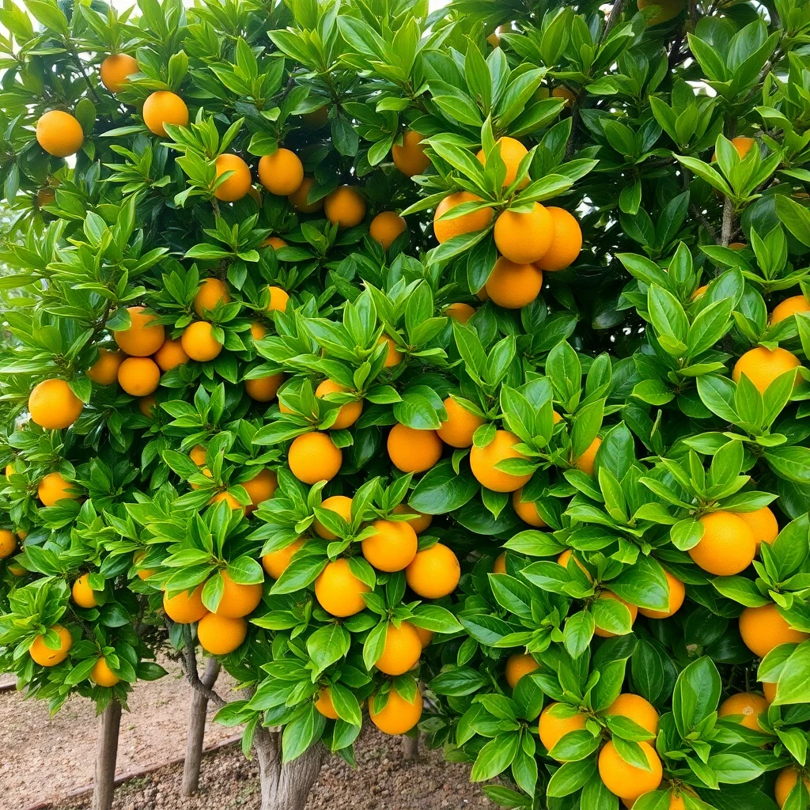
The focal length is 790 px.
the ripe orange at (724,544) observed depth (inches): 35.3
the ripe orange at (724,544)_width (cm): 7.3
